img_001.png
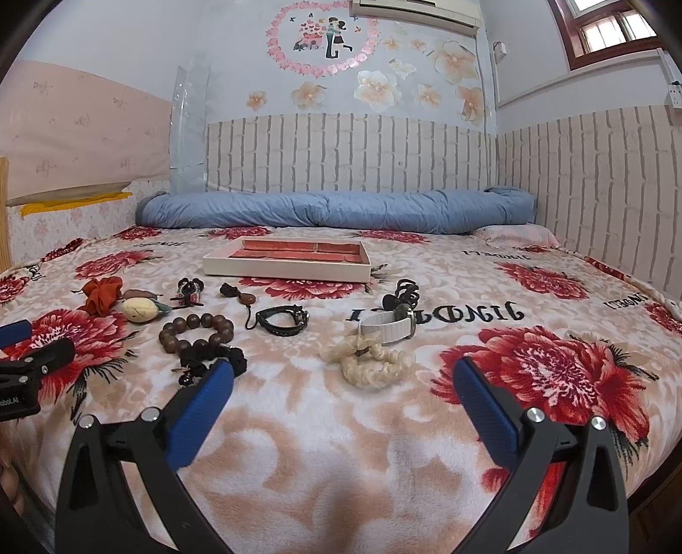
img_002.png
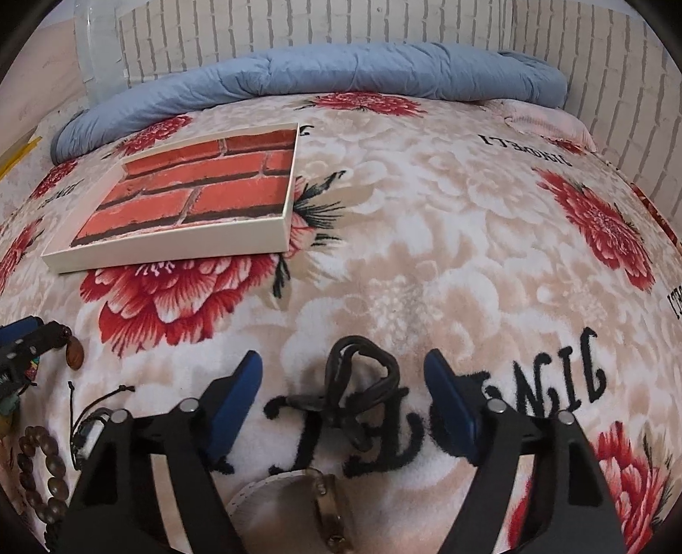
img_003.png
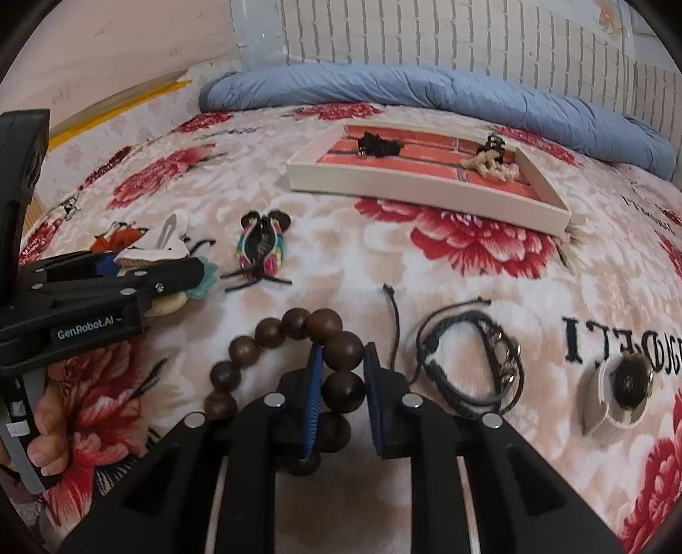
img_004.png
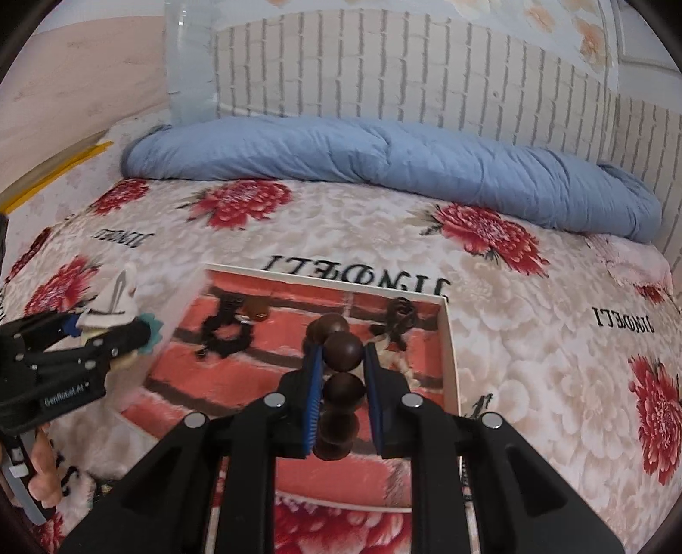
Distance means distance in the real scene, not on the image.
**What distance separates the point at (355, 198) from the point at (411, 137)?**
Looks like 26.9 cm.

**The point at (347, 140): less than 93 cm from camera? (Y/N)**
Y.

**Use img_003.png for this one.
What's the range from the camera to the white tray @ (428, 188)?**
Maybe 25.2 cm.

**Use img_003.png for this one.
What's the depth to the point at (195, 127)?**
Close to 77.7 cm.

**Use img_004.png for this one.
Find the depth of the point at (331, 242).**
Looks like 45.5 cm.

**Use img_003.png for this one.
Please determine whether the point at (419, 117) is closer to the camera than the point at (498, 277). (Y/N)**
N.

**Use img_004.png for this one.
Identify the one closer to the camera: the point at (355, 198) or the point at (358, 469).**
It's the point at (358, 469).

